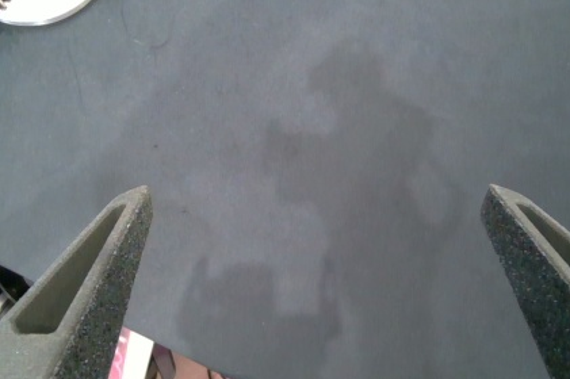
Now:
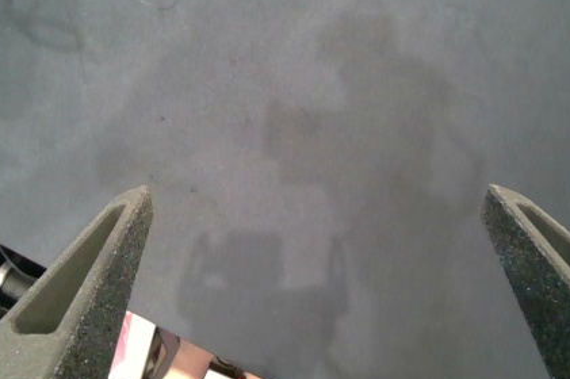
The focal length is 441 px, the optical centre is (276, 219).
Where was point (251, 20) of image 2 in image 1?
[235, 56]
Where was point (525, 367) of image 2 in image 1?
[505, 371]
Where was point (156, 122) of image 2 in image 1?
[150, 149]
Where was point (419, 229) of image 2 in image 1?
[397, 242]
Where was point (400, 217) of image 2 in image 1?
[379, 231]
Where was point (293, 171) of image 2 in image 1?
[278, 191]
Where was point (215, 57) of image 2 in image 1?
[204, 89]
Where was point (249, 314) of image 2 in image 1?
[240, 327]
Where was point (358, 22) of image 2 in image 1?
[333, 55]
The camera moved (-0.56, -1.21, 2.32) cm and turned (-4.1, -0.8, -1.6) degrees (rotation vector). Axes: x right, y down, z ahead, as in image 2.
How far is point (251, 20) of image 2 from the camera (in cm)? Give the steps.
Match in image 1: (235, 56)
Lens distortion: small
Corrected for the turn = (235, 56) rotated by (4.1, 0.8, 1.6) degrees = (245, 18)
Disparity in x = 245 - 251 = -6 px, too small to triangulate
Depth ≈ 34.0 cm
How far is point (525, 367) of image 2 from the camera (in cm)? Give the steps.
Match in image 1: (505, 371)
Lens distortion: small
Corrected for the turn = (505, 371) rotated by (4.1, 0.8, 1.6) degrees = (504, 344)
Disparity in y = 344 - 367 = -23 px
Pixels from centre = 344 - 219 = 125 px
Depth = (focal length * move down - pixels from centre * move ahead) / disparity = (441 * (-1.21) - 125 * 2.32) / (-23) = (-533.61 - 290) / (-23) = -823.61 / (-23) = 35.8 cm
